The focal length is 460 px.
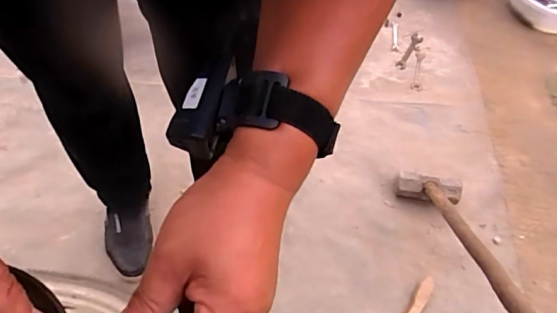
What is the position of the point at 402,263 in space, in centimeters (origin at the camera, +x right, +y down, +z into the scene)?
(27.5, 23.5, 100.1)

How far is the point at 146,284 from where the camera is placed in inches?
10.45

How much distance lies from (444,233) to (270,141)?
2.936 feet

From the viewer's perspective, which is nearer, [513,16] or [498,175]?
[498,175]

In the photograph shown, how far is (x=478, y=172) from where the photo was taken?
3.660 feet

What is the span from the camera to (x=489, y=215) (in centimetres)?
107.2

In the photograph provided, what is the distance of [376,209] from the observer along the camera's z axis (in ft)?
3.581

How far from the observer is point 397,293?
0.967 meters

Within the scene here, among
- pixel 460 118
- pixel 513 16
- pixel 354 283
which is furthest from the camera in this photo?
pixel 513 16

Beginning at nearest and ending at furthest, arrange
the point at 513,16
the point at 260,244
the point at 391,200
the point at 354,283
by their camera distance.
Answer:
the point at 260,244 → the point at 354,283 → the point at 391,200 → the point at 513,16

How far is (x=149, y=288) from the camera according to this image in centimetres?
26.5

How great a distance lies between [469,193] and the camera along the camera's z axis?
1.081 m

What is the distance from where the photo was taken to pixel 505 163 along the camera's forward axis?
1152 millimetres

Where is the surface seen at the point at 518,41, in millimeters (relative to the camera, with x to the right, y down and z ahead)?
(769, -367, 1440)

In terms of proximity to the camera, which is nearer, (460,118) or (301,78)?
(301,78)

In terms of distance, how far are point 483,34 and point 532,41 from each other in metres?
0.149

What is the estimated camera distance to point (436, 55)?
54.51 inches

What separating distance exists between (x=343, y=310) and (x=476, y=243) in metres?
0.388

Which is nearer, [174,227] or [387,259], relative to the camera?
[174,227]

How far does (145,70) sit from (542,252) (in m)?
1.090

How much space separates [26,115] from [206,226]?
1.204 metres

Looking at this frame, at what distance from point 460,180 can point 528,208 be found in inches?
6.49

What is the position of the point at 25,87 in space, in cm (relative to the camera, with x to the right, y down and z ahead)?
(-67.5, -18.6, 128.0)
